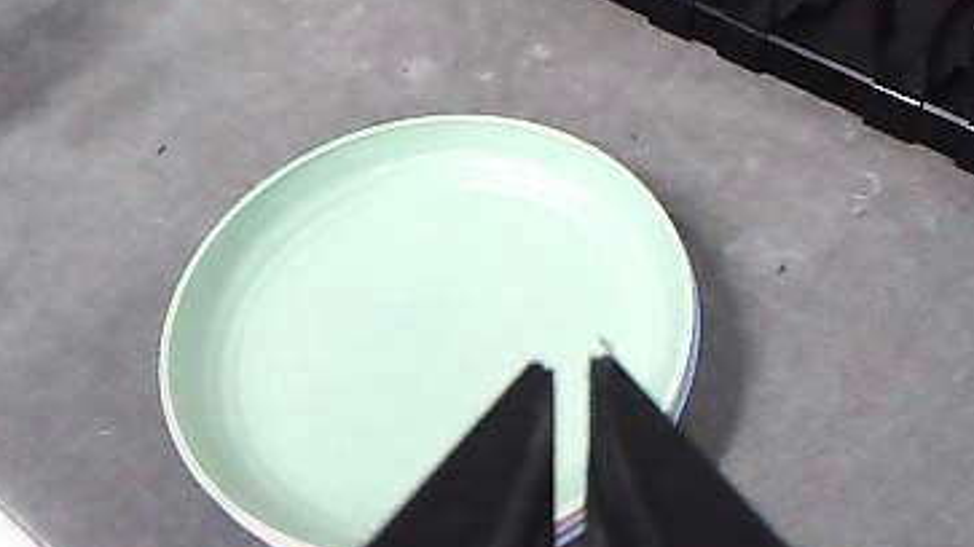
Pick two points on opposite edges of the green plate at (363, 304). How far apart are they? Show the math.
True size ≈ 20.5 cm
Edge pixels: (161, 369), (696, 302)
Size in the image = √((696 − 161)² + (369 − 302)²) = 539 px
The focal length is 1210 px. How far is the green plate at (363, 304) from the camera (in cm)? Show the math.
Depth = focal length × true size / size in the image = 1210 × 20.5 / 539 = 46.0 cm
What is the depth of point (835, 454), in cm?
44.2
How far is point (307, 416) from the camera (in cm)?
46.8
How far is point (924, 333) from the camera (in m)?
0.470
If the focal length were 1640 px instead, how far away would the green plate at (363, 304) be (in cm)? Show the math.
Depth = focal length × true size / size in the image = 1640 × 20.5 / 539 = 62.4 cm
